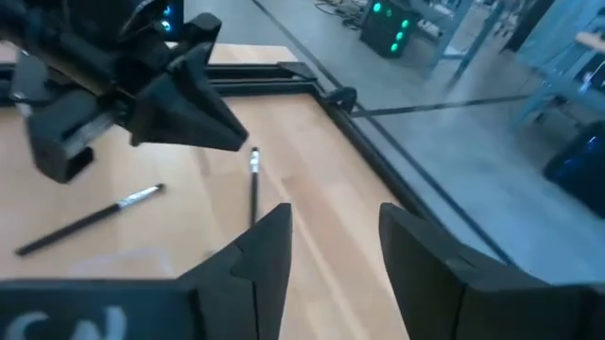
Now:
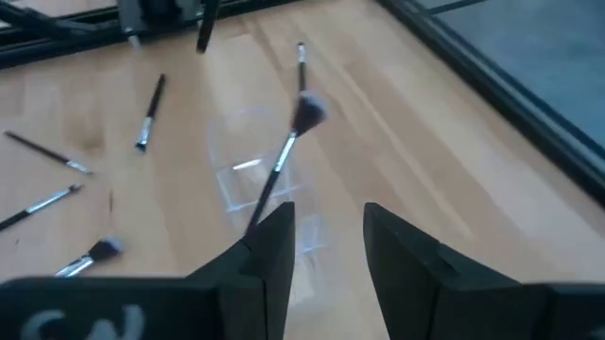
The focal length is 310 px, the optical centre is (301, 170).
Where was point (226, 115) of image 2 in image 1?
[124, 228]
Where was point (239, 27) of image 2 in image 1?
hidden
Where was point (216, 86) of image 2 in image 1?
[123, 184]
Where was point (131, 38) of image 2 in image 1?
[22, 105]
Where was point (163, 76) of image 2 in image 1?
hidden
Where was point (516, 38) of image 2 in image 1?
[438, 149]
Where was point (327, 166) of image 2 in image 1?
hidden
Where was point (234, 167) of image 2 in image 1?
hidden
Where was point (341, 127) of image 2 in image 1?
hidden
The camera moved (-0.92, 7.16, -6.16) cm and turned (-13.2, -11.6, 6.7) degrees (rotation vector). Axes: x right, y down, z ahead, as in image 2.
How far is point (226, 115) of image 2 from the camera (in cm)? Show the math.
In image 1: (124, 228)
Lens distortion: small
Without the rotation = (124, 228) rotated by (13.2, 11.6, -6.7) degrees = (205, 169)
Shift in y = 169 - 115 = 54 px
Pixels from centre = 169 - 170 = -1 px
Depth = (focal length * move down - pixels from centre * move ahead) / shift = (310 * 7.16 - (-1) * (-6.16)) / 54 = (2219.6 - 6.16) / 54 = 2213.44 / 54 = 41.0 cm
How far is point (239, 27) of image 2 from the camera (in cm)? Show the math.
In image 1: hidden, so can't triangulate
Estimated depth ≈ 52.0 cm
